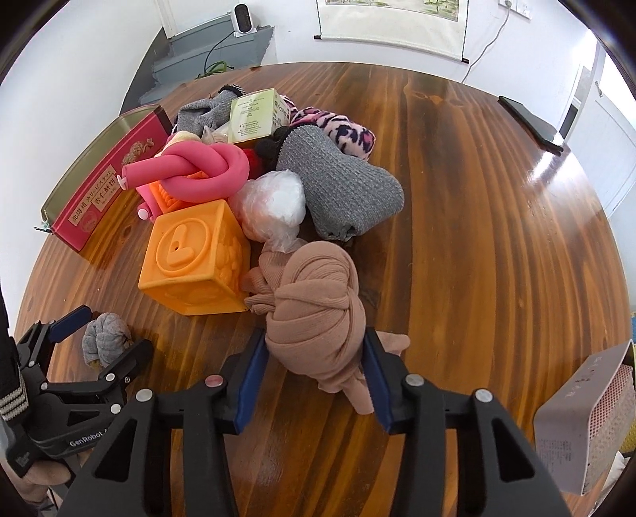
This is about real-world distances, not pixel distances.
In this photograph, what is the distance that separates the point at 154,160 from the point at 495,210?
275 mm

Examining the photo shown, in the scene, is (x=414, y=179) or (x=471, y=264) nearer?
(x=471, y=264)

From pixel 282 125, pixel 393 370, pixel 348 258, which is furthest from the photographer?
pixel 282 125

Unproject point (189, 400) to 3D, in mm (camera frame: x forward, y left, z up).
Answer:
(64, 40, -42)

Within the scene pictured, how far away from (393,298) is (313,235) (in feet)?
0.235

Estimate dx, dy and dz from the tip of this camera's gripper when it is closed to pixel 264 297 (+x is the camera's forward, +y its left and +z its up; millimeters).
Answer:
(1, 27, 22)

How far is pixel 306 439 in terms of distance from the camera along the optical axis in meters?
0.120

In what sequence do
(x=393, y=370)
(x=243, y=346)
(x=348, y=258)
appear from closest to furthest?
(x=393, y=370)
(x=348, y=258)
(x=243, y=346)

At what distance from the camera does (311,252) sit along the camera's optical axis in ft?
0.373

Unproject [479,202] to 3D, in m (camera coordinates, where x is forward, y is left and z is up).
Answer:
(0.181, -0.155, 0.063)

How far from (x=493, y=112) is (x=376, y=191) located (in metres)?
0.386

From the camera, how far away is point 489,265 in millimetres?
154

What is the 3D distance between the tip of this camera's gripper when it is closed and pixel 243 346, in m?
0.052

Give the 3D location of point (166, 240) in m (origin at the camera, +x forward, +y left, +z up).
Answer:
(0.130, 0.090, 0.019)

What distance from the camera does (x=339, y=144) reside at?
17.0 cm

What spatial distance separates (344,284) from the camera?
0.349ft

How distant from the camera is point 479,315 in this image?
140 mm

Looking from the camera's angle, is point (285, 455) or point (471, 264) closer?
point (285, 455)

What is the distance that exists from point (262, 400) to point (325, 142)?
171 mm

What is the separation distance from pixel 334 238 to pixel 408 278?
0.191 feet

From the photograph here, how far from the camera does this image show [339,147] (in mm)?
171

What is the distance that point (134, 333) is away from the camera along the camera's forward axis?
160mm

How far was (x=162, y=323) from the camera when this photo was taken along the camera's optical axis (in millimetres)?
162

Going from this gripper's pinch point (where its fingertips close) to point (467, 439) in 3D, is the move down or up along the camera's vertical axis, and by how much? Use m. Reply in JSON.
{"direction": "down", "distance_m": 0.019}

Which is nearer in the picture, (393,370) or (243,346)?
(393,370)

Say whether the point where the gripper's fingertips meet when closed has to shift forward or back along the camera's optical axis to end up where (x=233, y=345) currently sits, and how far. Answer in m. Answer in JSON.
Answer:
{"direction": "forward", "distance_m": 0.021}

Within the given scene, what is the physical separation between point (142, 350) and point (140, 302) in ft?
0.170
